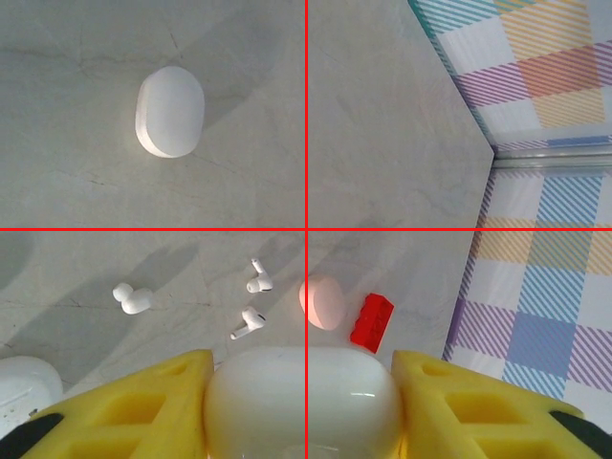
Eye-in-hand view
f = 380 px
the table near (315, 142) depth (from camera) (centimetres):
38
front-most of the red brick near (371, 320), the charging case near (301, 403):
charging case
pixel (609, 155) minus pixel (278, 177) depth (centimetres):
28
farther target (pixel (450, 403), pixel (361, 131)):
pixel (361, 131)
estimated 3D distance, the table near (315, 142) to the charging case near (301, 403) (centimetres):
33
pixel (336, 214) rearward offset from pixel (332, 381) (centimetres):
33
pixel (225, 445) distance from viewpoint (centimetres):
7
